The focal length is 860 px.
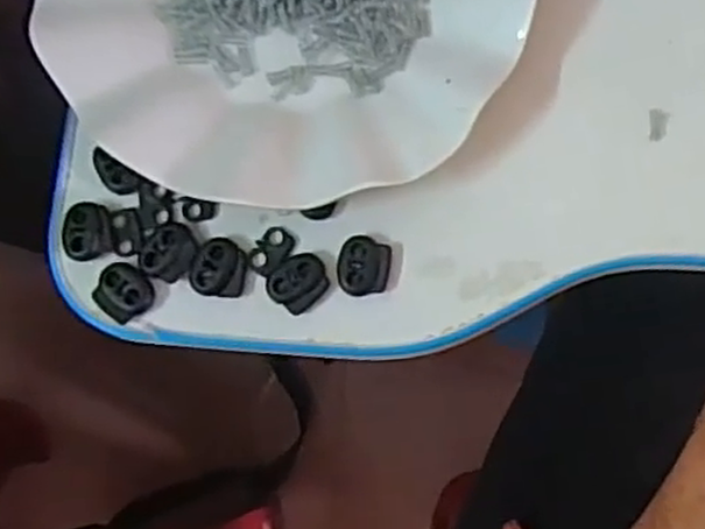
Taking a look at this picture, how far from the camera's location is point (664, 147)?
0.300 metres

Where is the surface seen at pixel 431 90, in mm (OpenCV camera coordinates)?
(29, -62, 304)

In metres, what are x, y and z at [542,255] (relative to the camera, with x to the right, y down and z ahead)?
(0.069, -0.003, 0.307)

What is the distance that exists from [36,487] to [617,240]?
2.786 feet

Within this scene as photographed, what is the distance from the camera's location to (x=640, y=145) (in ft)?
0.993

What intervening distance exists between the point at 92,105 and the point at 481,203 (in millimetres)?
145

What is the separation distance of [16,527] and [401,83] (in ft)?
2.681

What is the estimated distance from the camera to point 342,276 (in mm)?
314

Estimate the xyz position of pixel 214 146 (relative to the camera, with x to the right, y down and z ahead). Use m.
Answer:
(-0.048, -0.043, 0.320)

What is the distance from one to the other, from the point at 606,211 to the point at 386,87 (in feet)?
0.306

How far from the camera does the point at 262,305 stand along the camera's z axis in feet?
1.056

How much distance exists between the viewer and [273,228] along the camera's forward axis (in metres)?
0.326

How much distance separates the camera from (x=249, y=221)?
33.1 cm

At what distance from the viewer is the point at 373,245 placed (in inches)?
12.36

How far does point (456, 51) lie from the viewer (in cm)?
30.7

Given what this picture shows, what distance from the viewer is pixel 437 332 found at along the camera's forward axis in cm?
30.8

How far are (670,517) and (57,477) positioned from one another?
907 millimetres
